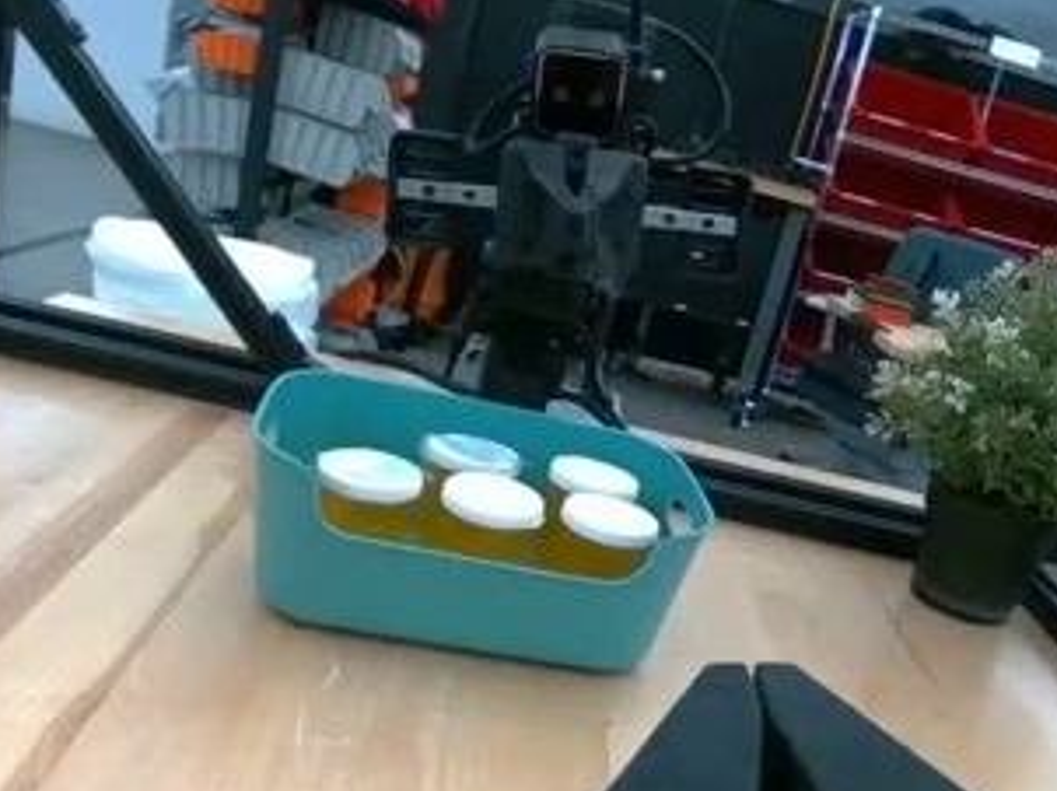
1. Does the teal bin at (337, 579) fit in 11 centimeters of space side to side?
No.
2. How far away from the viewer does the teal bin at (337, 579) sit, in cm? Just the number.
46.9
